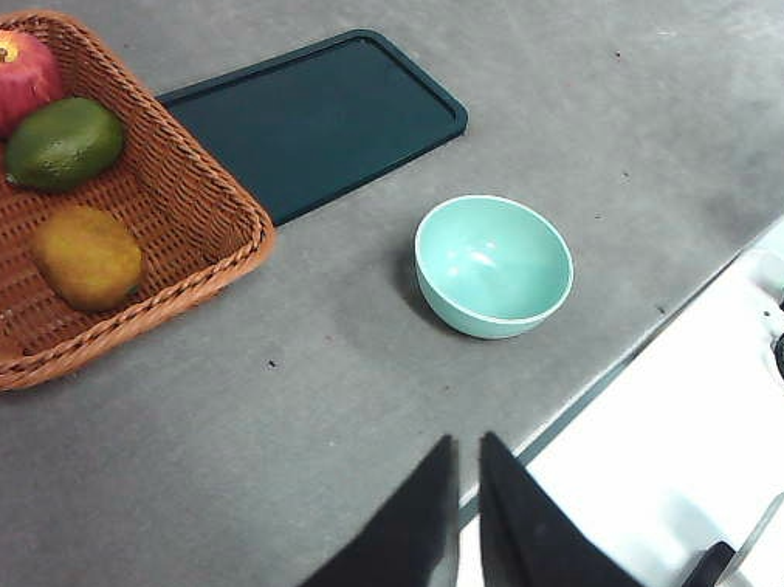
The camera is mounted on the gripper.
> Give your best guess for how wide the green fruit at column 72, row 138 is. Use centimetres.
roughly 5.4 cm
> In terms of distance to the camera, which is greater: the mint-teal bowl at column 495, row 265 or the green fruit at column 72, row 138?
the mint-teal bowl
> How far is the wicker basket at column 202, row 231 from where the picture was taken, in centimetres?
roughly 49.8 cm
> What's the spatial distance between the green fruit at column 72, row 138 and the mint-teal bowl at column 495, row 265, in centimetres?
roughly 31.4 cm
